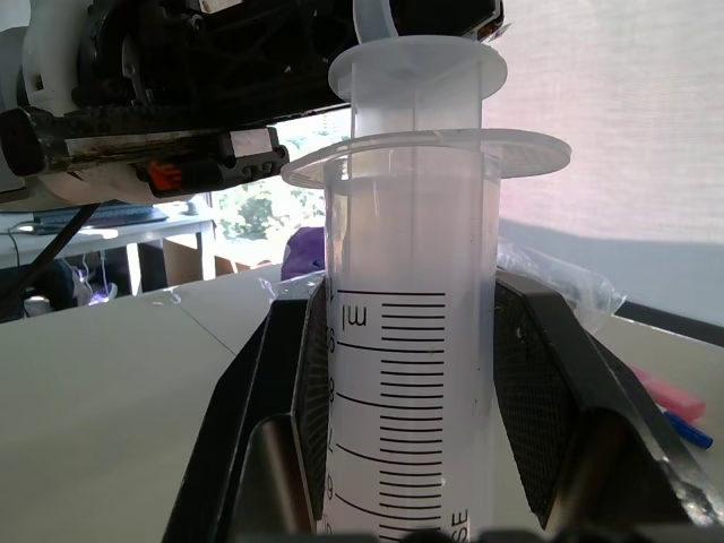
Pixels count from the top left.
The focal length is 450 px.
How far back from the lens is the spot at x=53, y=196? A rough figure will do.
15 centimeters, roughly.

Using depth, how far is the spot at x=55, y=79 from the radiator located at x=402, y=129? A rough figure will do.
I don't see any radiator in this image.

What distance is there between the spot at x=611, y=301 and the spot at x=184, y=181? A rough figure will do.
Best guess: 44 centimeters.

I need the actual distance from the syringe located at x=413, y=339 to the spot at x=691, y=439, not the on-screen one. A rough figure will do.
Around 34 centimeters, point to point.

